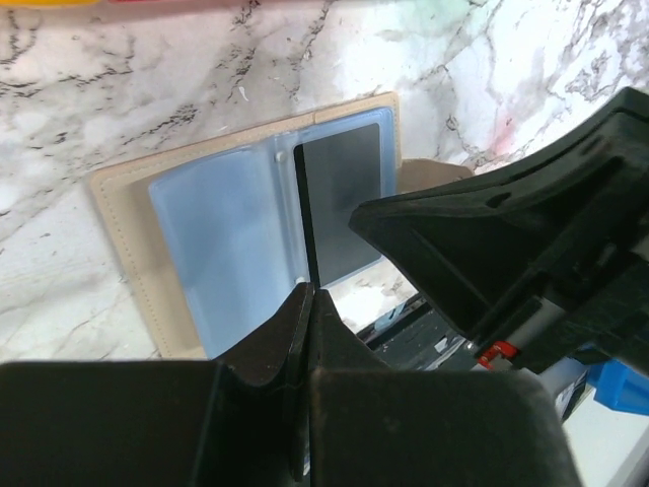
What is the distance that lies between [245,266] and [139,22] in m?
0.110

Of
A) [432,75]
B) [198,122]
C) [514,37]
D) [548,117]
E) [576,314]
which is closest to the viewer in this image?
[576,314]

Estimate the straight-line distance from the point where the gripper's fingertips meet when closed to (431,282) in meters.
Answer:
0.064

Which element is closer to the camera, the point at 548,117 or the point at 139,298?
the point at 139,298

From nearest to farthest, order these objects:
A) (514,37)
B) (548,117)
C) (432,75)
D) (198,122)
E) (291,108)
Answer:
(198,122) < (291,108) < (432,75) < (514,37) < (548,117)

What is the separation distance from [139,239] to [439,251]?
5.01 inches

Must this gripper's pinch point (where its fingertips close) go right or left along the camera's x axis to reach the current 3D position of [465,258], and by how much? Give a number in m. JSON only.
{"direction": "right", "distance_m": 0.064}

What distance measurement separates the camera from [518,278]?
5.60 inches

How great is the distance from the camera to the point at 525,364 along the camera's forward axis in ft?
0.489

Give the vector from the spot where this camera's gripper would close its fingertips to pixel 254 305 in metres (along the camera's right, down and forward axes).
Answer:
(-0.032, 0.012, 0.061)

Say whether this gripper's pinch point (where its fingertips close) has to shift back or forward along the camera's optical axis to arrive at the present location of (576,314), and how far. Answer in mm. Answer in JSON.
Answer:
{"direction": "back", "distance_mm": 25}

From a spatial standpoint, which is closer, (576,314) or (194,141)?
(576,314)

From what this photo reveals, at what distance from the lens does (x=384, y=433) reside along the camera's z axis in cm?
3.1

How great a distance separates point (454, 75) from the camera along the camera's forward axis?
9.59 inches

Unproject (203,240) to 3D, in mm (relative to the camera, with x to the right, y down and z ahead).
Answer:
(-56, -3, 180)

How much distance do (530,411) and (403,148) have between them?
224 mm

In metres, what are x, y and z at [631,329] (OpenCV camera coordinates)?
(0.098, 0.026, 0.126)

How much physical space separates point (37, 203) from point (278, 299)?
118mm

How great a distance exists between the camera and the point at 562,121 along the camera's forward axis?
13.73 inches

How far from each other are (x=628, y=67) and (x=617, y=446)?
2318mm

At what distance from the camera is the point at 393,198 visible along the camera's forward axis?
0.191 meters

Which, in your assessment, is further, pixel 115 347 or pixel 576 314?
pixel 115 347

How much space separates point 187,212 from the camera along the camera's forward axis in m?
0.169

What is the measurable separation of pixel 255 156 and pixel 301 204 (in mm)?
36

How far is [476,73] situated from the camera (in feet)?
0.838

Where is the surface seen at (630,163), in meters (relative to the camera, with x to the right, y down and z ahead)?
(0.080, -0.022, 0.104)

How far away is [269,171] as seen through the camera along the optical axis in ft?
0.614
